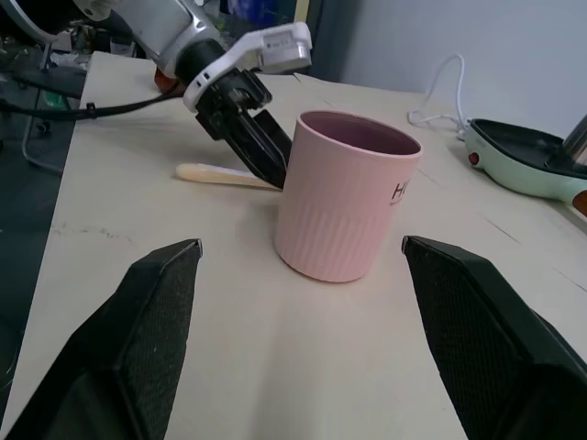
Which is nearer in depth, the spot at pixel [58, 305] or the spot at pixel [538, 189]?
the spot at pixel [58, 305]
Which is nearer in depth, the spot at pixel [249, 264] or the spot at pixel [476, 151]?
the spot at pixel [249, 264]
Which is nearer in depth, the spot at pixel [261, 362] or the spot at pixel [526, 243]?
the spot at pixel [261, 362]
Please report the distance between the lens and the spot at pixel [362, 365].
197mm
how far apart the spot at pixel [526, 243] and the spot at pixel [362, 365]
261mm
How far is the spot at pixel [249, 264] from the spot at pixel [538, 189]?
411mm
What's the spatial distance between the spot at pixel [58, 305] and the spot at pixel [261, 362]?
113mm
